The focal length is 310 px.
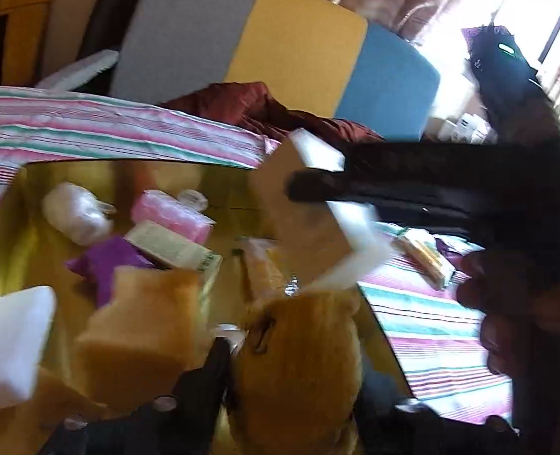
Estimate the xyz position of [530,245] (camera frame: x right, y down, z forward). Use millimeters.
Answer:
(91, 3, 85)

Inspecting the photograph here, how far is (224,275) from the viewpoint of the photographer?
0.260 m

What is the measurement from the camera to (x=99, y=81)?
0.815 meters

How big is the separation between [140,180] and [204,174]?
63 mm

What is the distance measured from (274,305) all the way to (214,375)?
0.031 meters

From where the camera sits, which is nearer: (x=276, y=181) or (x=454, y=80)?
(x=276, y=181)

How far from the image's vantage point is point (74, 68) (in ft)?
1.917

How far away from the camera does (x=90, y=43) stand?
782 mm

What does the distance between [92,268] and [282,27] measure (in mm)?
951

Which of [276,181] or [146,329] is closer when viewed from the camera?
[146,329]

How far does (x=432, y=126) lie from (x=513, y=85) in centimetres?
154.4

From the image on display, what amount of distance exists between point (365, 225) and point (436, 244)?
357mm

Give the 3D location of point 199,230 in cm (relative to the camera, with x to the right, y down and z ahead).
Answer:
(-6.5, 0.2, 24.4)

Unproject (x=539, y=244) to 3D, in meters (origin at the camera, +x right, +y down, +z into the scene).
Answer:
(0.092, 0.002, 0.081)

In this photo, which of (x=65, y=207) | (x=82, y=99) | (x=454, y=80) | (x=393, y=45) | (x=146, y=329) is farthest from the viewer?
(x=454, y=80)

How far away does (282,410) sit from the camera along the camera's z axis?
0.083 m

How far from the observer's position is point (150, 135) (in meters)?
0.397

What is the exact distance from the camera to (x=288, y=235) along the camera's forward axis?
185 millimetres

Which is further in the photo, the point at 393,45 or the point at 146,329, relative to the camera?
the point at 393,45

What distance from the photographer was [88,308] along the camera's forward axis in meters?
0.187

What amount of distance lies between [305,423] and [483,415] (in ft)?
0.972

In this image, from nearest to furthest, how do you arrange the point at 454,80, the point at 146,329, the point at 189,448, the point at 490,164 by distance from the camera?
the point at 189,448 → the point at 490,164 → the point at 146,329 → the point at 454,80

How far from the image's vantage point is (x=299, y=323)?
93 mm
